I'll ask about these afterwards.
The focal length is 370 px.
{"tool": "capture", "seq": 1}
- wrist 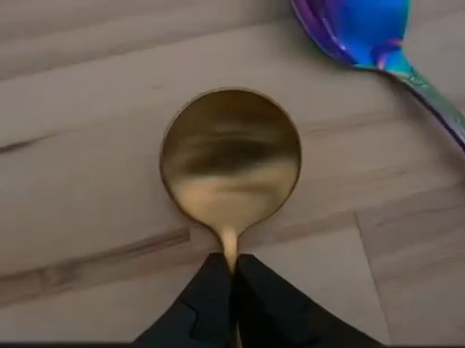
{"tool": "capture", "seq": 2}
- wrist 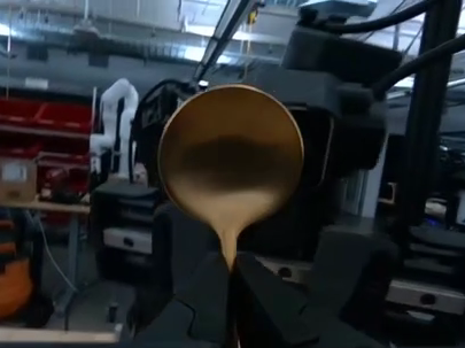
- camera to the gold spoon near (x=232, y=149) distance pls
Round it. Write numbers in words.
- eleven centimetres
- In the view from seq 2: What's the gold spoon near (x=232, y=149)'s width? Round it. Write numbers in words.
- four centimetres
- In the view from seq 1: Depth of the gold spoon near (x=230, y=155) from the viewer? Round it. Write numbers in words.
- eleven centimetres
